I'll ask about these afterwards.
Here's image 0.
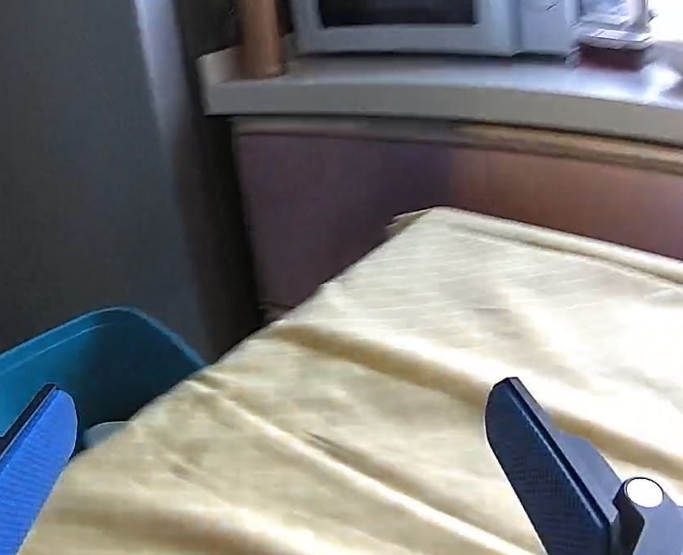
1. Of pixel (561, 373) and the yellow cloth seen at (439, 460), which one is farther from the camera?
Pixel (561, 373), I'd say.
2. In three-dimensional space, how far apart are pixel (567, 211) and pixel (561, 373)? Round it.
Approximately 35 cm.
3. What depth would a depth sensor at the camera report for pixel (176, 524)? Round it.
It's about 19 cm away.
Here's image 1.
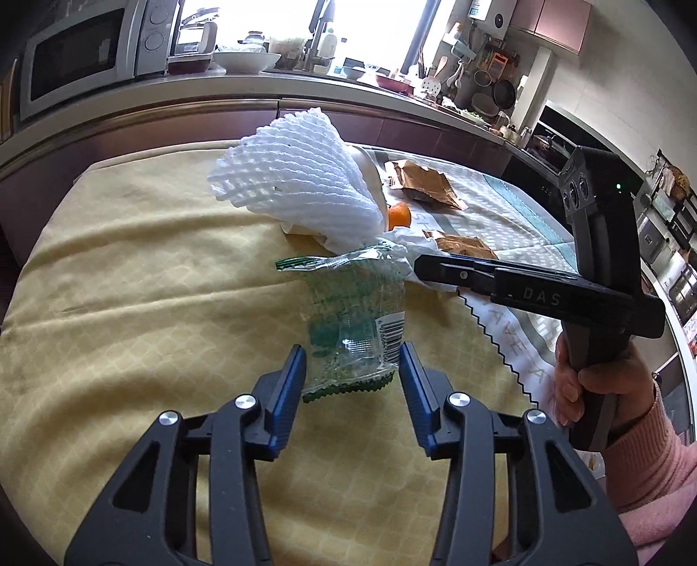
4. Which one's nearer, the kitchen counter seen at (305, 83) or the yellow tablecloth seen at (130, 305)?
The yellow tablecloth sits closer.
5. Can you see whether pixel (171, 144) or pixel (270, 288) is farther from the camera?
Probably pixel (171, 144).
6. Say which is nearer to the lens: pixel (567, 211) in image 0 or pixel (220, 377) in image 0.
Should be pixel (220, 377) in image 0.
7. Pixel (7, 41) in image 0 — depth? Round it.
Close to 66 cm.
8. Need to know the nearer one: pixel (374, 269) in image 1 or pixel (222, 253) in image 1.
Pixel (374, 269) in image 1 sits closer.
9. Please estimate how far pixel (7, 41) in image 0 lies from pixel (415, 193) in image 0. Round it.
72 cm or so.
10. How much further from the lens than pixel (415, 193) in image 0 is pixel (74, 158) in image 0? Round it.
by 10 cm
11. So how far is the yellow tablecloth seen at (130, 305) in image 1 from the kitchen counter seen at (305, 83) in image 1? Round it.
58 cm
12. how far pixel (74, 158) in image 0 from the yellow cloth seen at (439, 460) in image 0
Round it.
roughly 75 cm
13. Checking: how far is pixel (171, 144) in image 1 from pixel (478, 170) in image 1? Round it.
approx 140 cm
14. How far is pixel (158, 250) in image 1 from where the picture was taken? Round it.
It's roughly 15 cm from the lens.
